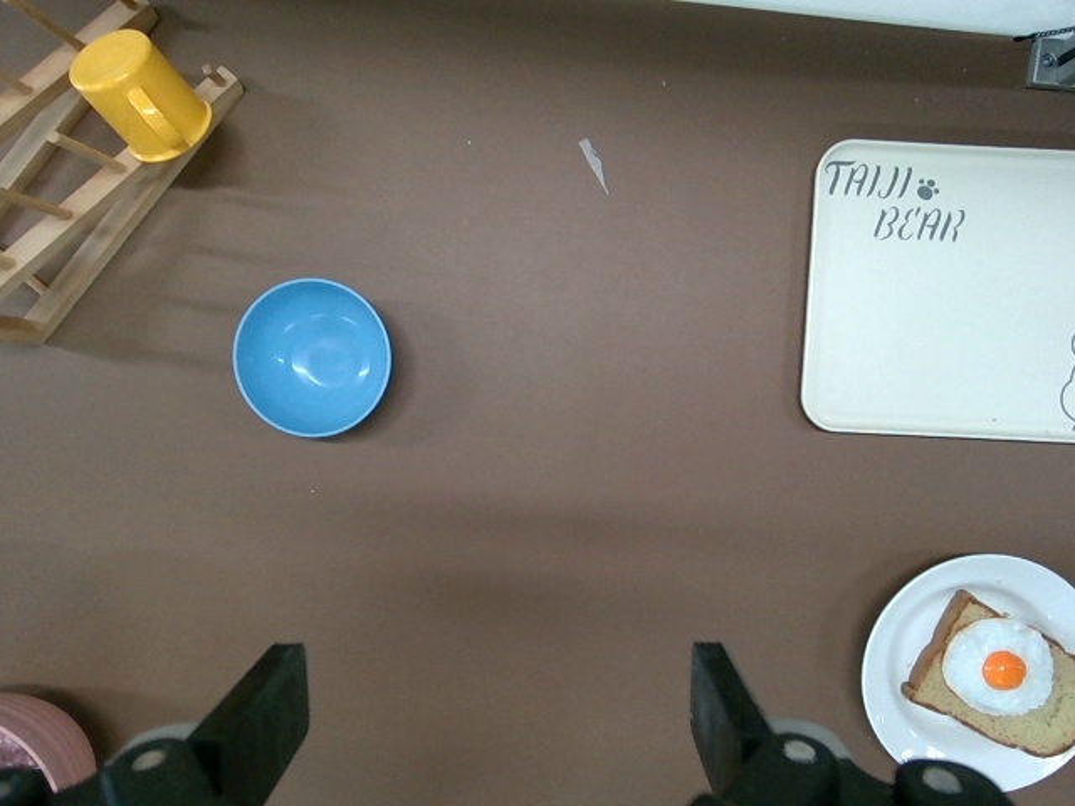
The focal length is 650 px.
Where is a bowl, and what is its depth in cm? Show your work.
Pixel: (311, 353)
Endpoints: (312, 279), (312, 437)
Size in the image = 437 − 279 = 158 px
True size ≈ 13.6 cm
Depth = focal length × true size / size in the image = 650 × 13.6 / 158 = 55.9 cm
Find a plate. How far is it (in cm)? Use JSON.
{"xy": [1020, 588], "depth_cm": 58.6}
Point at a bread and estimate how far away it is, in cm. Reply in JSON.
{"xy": [1043, 731], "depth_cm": 54.1}
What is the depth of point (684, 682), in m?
0.614
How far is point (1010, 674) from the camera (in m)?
0.551
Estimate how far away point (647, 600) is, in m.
0.611
